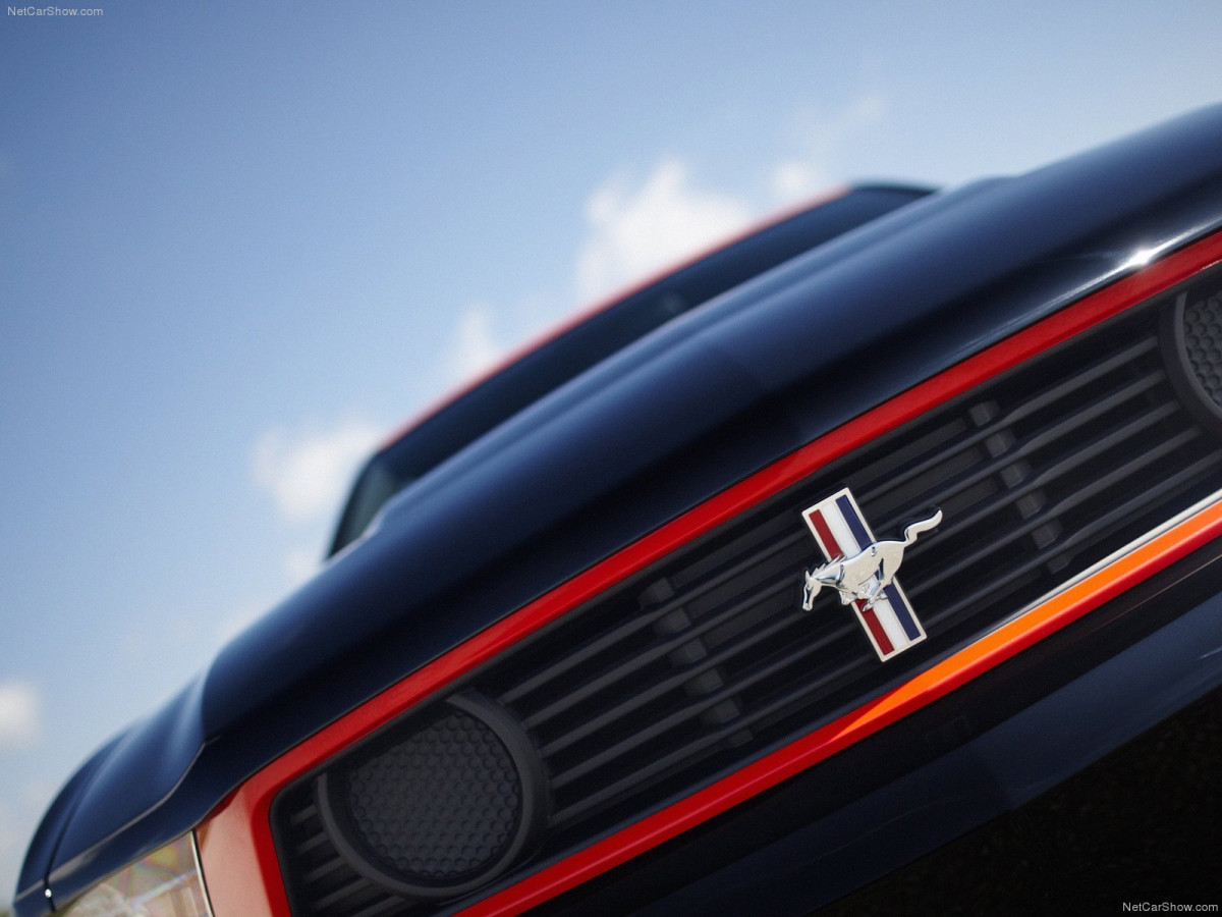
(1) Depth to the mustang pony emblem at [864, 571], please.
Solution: About 924 millimetres
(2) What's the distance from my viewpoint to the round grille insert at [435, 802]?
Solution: About 977 millimetres
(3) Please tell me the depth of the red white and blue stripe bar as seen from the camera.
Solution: About 924 millimetres
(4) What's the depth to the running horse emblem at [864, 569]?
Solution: About 923 millimetres
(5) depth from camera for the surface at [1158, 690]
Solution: About 888 millimetres
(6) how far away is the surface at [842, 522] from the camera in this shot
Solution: About 924 millimetres
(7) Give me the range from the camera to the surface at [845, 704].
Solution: About 948 millimetres
